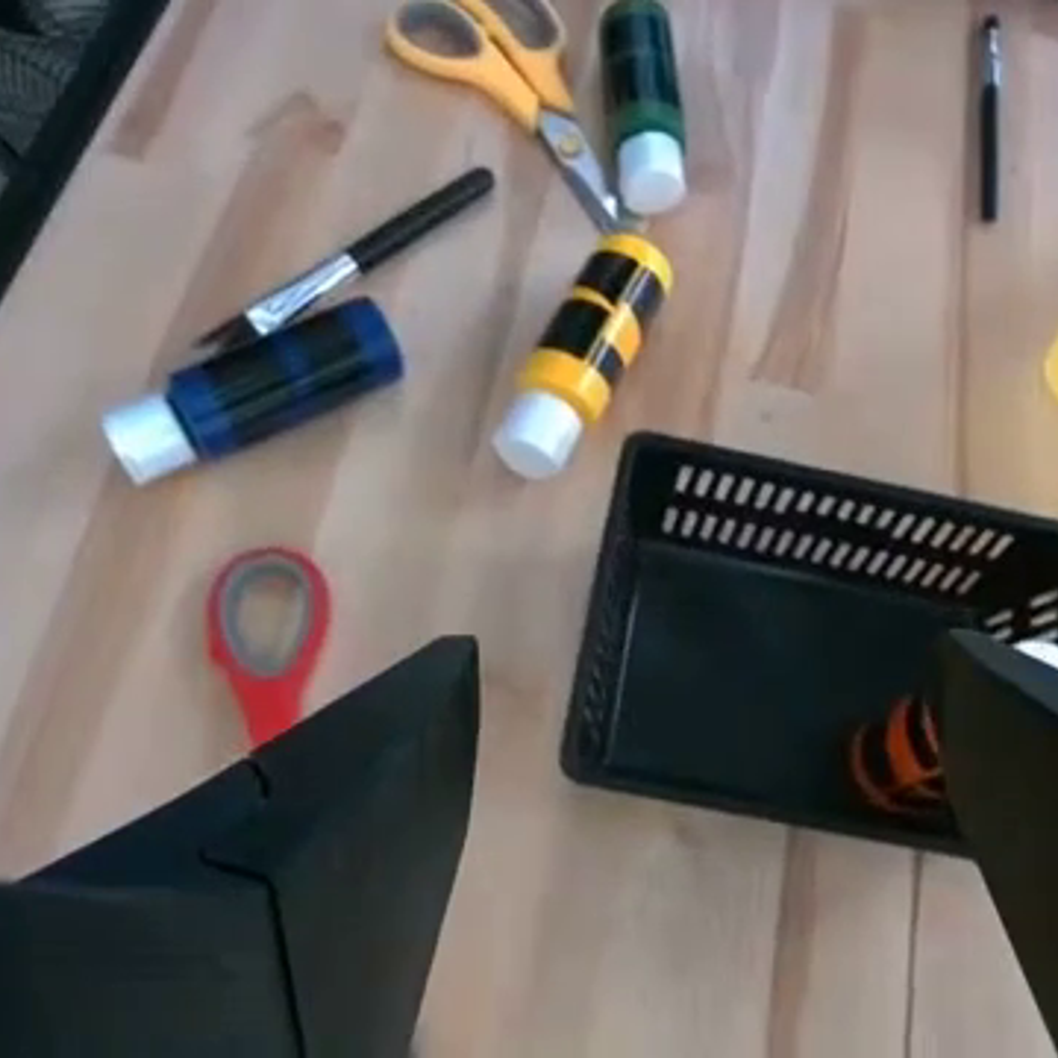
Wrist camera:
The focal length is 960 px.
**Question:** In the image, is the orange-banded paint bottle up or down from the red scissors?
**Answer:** up

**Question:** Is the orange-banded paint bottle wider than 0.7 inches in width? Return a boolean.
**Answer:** true

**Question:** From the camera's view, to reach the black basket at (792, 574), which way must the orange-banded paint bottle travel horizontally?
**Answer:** right

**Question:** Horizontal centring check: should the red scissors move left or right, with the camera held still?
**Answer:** right

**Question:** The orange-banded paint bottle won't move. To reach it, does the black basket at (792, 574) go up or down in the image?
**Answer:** up

